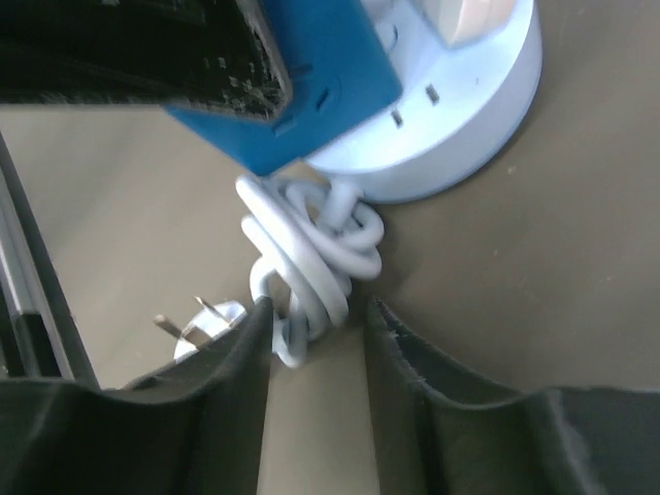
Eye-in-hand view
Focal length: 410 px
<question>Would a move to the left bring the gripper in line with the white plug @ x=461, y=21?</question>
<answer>No.</answer>
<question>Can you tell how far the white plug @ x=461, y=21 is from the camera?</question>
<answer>Around 0.117 m.</answer>
